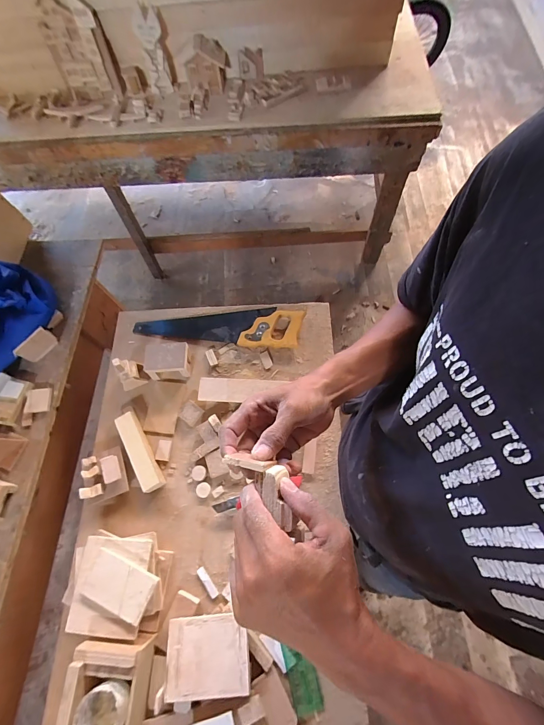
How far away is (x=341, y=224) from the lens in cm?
191.5

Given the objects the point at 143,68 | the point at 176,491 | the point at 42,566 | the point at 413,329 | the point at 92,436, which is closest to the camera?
the point at 413,329

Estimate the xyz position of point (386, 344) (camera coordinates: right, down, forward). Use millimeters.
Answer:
(147, -23, 406)

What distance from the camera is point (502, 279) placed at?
8.96 inches

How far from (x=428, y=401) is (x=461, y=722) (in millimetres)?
228

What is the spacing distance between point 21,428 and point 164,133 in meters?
1.013

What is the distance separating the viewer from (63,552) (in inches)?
49.39

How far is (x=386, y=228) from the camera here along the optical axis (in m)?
1.488

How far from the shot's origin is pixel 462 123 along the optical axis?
1.902m

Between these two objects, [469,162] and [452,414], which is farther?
[469,162]

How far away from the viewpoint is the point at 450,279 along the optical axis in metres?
0.285

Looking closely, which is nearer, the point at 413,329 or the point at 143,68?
the point at 413,329

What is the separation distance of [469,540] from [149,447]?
0.579 metres

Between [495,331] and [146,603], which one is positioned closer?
[495,331]

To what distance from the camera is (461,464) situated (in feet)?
0.849

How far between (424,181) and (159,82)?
142.2 cm

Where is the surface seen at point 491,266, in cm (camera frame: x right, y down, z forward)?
(16.3, -7.1, 23.5)

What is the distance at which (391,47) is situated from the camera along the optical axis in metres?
1.083

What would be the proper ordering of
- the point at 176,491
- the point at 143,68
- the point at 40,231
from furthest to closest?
the point at 40,231 → the point at 143,68 → the point at 176,491

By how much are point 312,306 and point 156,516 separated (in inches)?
22.17

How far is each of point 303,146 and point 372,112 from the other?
0.810 feet

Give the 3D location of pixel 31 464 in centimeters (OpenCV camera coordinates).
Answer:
(-49.7, 21.1, 65.6)

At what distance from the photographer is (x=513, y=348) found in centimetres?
21.6
